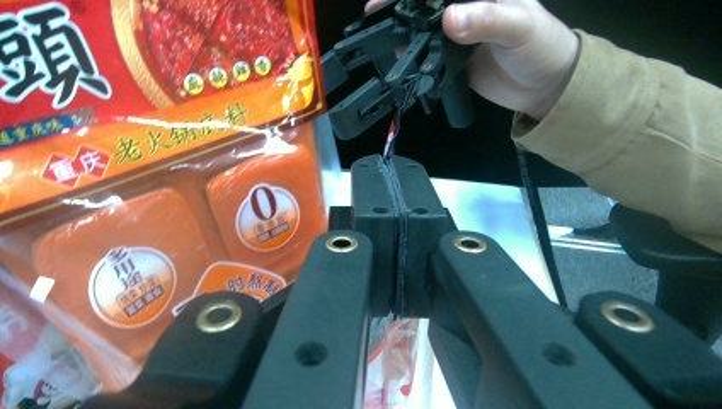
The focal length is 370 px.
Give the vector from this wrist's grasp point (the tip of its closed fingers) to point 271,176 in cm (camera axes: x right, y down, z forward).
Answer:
(-5.1, -1.0, 8.4)

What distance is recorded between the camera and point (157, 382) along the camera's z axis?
49 mm

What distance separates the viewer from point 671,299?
1.268ft

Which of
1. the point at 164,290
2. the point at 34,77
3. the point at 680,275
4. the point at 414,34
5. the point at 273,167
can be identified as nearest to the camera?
the point at 34,77

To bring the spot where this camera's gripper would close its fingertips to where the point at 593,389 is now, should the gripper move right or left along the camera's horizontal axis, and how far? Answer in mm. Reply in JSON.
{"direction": "right", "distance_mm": 25}

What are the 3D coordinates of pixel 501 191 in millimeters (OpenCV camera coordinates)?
(155, -15, 409)

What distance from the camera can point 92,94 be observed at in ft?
0.472

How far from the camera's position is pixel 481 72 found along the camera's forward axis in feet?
0.982

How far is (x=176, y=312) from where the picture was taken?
0.175 metres

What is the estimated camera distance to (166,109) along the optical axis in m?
0.160

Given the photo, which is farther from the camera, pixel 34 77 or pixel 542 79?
pixel 542 79

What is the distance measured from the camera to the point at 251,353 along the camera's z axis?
57 millimetres

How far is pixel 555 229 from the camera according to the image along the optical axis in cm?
140.6

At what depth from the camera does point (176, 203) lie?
168mm

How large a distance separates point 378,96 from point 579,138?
0.167 metres

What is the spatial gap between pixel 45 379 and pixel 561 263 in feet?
4.640

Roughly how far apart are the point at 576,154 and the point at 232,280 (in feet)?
0.900

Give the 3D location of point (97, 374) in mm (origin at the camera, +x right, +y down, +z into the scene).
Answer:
(-123, 79, 172)

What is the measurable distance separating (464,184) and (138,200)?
1.099ft

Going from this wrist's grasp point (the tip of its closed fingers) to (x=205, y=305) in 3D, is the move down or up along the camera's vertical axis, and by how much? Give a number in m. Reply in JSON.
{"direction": "down", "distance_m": 0.022}

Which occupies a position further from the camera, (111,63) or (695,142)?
(695,142)

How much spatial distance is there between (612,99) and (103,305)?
335mm

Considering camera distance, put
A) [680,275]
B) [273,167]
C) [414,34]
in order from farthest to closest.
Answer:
[680,275], [414,34], [273,167]

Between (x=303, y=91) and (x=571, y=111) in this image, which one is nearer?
(x=303, y=91)

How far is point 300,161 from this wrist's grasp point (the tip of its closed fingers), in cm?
10.1

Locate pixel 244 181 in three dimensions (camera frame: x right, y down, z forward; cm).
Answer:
(-5.8, -1.2, 18.4)
